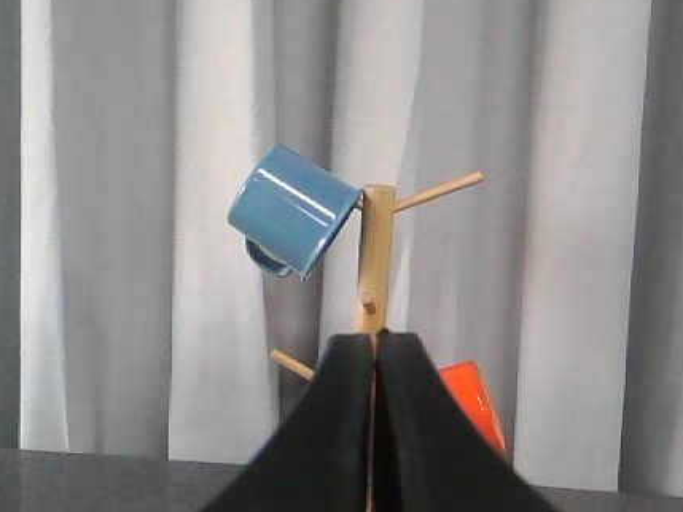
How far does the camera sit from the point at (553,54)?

Roughly 62.3 cm from the viewpoint.

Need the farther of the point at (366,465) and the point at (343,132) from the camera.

The more distant is the point at (343,132).

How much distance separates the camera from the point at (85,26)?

About 65.0 cm.

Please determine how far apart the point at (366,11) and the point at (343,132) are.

~10.3 cm

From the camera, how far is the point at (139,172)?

The depth is 70.7 cm.

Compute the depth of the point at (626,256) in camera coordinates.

Roughly 65.0 cm.

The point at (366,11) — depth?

I'd estimate 63.1 cm.

